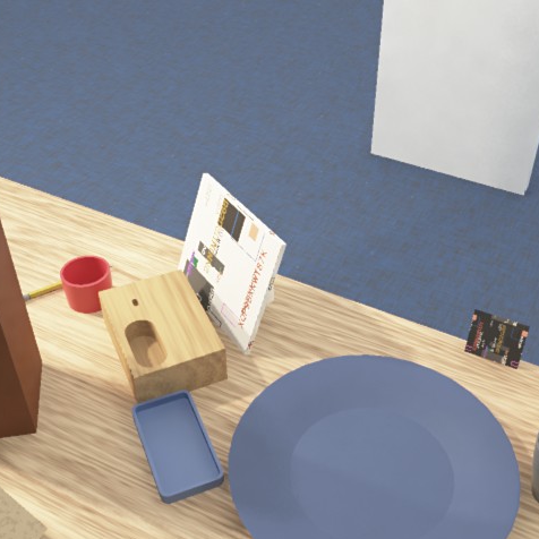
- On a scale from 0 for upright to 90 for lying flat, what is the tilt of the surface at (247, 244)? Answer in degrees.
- roughly 20 deg
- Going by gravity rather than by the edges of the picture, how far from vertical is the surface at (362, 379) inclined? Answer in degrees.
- roughly 70 deg
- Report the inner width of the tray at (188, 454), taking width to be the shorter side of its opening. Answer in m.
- roughly 0.051 m
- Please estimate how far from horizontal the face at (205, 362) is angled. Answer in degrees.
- roughly 90 deg
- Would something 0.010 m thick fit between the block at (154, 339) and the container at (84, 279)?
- yes
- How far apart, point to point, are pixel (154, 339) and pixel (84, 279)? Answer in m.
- roughly 0.141 m
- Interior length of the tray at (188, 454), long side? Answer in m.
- roughly 0.103 m
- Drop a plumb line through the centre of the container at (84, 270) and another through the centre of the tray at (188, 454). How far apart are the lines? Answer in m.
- roughly 0.234 m
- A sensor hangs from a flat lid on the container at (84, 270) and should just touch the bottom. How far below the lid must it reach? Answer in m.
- roughly 0.034 m
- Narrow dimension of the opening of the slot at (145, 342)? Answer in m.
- roughly 0.030 m
